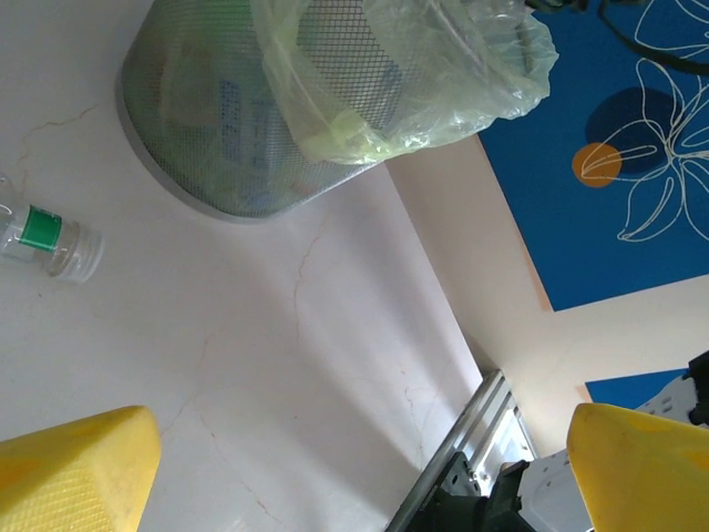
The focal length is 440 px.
jaw tip to the green-banded bottle at (x=50, y=235) distance = 0.273m
